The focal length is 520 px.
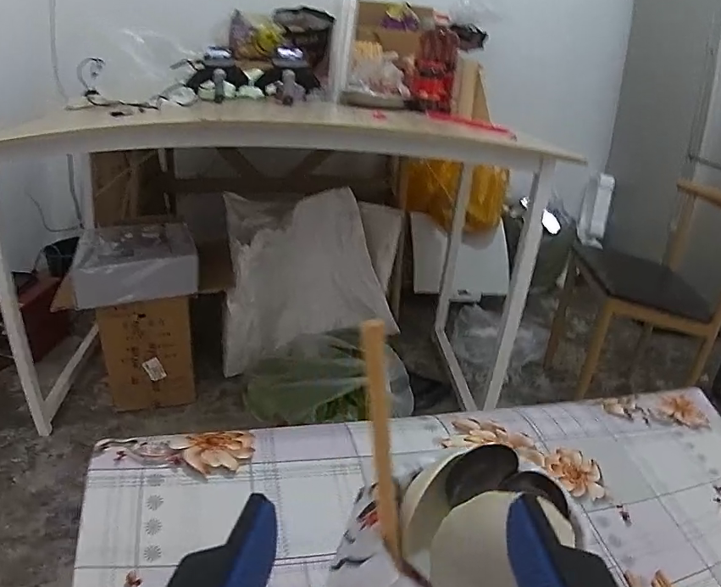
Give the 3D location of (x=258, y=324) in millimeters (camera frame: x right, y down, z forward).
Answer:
(-271, 78, 1374)

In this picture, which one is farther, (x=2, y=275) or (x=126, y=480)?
(x=2, y=275)

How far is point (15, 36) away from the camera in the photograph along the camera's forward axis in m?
1.53

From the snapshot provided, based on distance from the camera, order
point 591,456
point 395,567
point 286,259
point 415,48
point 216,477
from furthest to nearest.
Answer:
point 415,48 > point 286,259 > point 591,456 > point 216,477 > point 395,567

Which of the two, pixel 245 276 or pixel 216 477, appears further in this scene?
pixel 245 276

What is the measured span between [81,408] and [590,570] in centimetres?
139.4

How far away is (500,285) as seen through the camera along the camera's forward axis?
190.2 cm

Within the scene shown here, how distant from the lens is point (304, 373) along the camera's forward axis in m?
1.15

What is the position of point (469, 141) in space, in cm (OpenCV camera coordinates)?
(18.7, -27.2, 88.0)

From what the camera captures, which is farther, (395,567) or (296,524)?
(296,524)

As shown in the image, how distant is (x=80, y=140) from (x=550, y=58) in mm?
1927

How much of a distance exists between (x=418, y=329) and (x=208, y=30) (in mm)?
1460

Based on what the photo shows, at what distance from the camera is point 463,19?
1.71 meters

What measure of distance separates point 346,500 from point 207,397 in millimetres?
983

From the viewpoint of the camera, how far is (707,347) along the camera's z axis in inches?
44.69

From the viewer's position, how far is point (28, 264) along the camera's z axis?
1.85 meters

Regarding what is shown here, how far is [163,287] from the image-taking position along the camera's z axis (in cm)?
111.4

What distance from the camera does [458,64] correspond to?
1.27 meters

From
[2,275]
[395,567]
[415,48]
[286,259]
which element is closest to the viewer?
[395,567]

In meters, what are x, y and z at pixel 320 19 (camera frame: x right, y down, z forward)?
(-0.157, -1.039, 1.773)

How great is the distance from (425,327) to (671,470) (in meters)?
1.29

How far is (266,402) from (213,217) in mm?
924

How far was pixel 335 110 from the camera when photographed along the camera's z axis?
1095 millimetres
